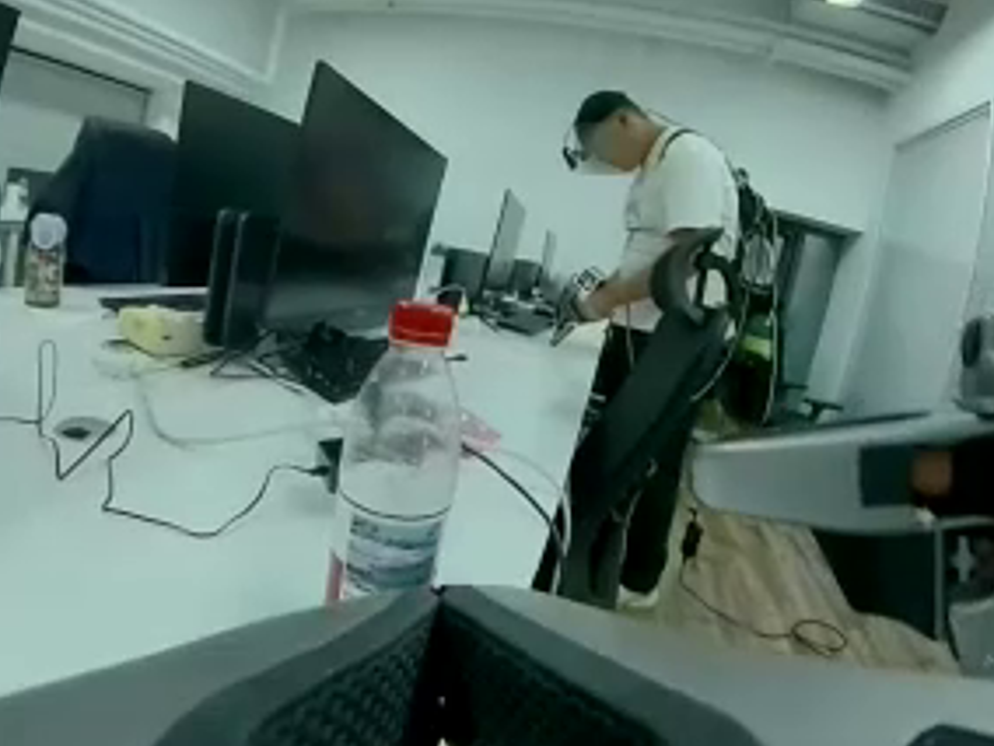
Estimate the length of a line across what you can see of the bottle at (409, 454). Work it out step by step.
True size ≈ 5.7 cm
Opposite edges: (344, 446), (455, 461)
Size in pixels = √((455 − 344)² + (461 − 446)²) = 112 px
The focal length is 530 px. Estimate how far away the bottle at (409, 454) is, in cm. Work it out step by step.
Depth = focal length × true size / size in pixels = 530 × 5.7 / 112 = 27.0 cm
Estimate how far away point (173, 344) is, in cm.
81.2
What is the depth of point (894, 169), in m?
2.771
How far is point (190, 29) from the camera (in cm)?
316.3
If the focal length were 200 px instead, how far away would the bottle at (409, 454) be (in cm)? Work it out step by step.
Depth = focal length × true size / size in pixels = 200 × 5.7 / 112 = 10.2 cm
